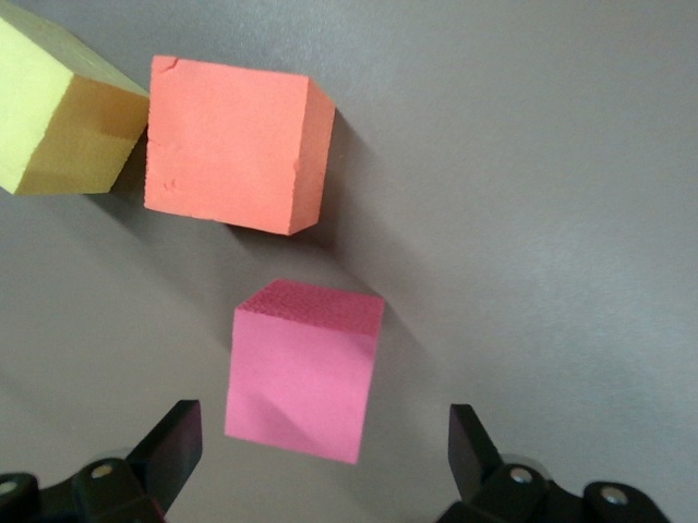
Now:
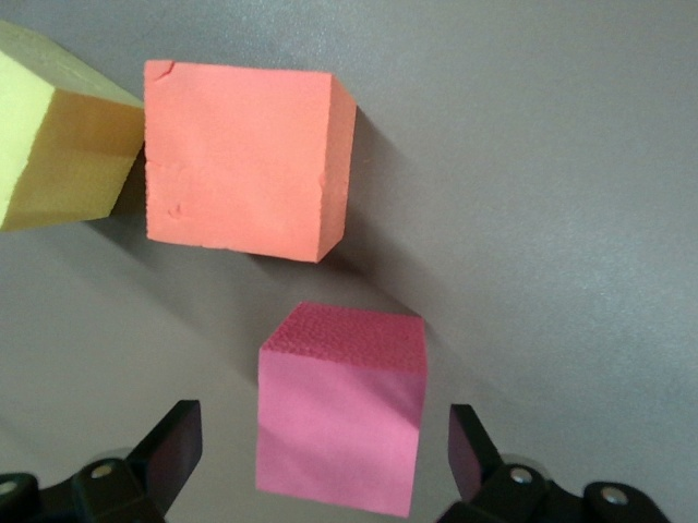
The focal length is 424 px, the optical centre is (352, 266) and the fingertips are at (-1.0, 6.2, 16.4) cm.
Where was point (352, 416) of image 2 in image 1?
[312, 371]
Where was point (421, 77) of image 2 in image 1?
[393, 86]
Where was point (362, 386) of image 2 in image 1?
[321, 345]
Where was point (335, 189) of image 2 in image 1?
[310, 176]
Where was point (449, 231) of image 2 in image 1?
[411, 222]
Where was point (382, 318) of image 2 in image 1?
[347, 295]
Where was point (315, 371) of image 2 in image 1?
[282, 330]
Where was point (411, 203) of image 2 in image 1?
[379, 195]
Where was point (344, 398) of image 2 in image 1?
[305, 355]
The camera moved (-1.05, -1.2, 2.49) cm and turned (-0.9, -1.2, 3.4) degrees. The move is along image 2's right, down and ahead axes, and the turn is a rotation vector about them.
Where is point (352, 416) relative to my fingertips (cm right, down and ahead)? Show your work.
Match in image 1: (312, 371)
Lens distortion: small
Corrected for the turn = (312, 371) rotated by (0.9, 1.2, -3.4) degrees = (327, 366)
Parallax in y = 366 − 416 = -50 px
Pixels from centre = 366 − 266 = 100 px
Depth = (focal length × move down − pixels from centre × move ahead) ÷ parallax = (424 × (-1.2) − 100 × 2.49) ÷ (-50) = (-508.8 − 249) ÷ (-50) = -757.8 ÷ (-50) = 15.2 cm
Right of the camera = (x − centre x) × depth ÷ focal length = (352 − 352) × 15.2 ÷ 424 = 0.0 cm
Down from the camera = (y − centre y) × depth ÷ focal length = (416 − 266) × 15.2 ÷ 424 = 5.4 cm
Offset = (right, down, depth) − fingertips = (0.0, 5.4, 15.2) − (-1.0, 6.2, 16.4) = (1.0, -0.8, -1.2) cm
Between the fingers? yes
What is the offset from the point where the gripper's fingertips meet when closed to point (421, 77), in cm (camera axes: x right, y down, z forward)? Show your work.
Match in image 1: (393, 86)
Lens distortion: small
Corrected for the turn = (393, 86) rotated by (0.9, 1.2, -3.4) degrees = (391, 75)
Parallax in x = 391 − 421 = -30 px
Pixels from centre = 391 − 352 = 39 px
Depth = (focal length × move right − pixels from centre × move ahead) ÷ parallax = (424 × (-1.05) − 39 × 2.49) ÷ (-30) = (-445.2 − 97.11) ÷ (-30) = -542.31 ÷ (-30) = 18.1 cm
Right of the camera = (x − centre x) × depth ÷ focal length = (421 − 352) × 18.1 ÷ 424 = 2.9 cm
Down from the camera = (y − centre y) × depth ÷ focal length = (77 − 266) × 18.1 ÷ 424 = -8.1 cm
Offset = (right, down, depth) − fingertips = (2.9, -8.1, 18.1) − (-1.0, 6.2, 16.4) = (3.9, -14.3, 1.7) cm
Between the fingers? no
